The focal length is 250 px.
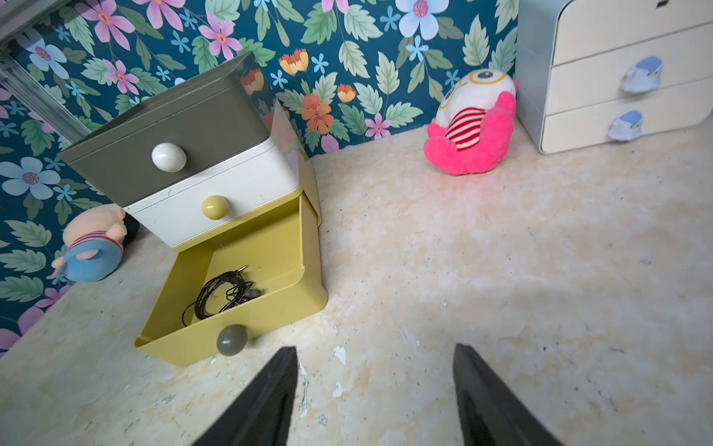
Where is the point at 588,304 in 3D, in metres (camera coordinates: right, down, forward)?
(0.185, 0.068, 0.209)

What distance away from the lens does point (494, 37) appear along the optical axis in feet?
1.436

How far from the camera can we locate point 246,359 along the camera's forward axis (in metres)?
0.280

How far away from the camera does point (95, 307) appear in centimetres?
45.9

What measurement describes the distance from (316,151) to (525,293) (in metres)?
0.511

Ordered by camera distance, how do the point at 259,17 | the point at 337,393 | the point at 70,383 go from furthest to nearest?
1. the point at 259,17
2. the point at 70,383
3. the point at 337,393

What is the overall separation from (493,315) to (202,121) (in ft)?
1.121

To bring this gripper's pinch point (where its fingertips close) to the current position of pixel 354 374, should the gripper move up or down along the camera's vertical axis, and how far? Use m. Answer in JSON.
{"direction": "down", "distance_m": 0.085}

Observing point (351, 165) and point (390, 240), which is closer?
point (390, 240)

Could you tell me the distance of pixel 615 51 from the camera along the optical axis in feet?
0.857

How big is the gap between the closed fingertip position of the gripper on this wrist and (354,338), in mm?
173

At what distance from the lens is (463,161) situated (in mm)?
345

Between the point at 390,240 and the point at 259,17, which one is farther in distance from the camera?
the point at 259,17

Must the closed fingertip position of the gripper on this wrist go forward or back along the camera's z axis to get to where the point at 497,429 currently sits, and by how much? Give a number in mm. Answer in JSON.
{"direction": "back", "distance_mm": 31}

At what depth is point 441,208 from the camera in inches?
13.21

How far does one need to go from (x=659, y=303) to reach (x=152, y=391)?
50.6cm

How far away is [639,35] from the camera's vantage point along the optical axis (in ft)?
0.819

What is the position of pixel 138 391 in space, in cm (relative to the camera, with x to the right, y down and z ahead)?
(-27.5, 19.5, 29.9)

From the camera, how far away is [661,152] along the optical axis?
0.285 meters

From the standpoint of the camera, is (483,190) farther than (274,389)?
Yes

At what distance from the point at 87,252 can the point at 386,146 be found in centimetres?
60.8

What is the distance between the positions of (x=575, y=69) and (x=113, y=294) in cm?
78.4

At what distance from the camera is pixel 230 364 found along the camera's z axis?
0.928 feet

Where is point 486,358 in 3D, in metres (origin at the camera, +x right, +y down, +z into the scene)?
(0.098, 0.109, 0.207)

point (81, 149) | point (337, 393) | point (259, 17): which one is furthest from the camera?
point (259, 17)

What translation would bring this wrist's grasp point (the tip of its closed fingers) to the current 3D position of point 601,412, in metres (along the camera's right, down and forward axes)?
(0.154, 0.071, 0.070)

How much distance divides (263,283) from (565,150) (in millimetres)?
441
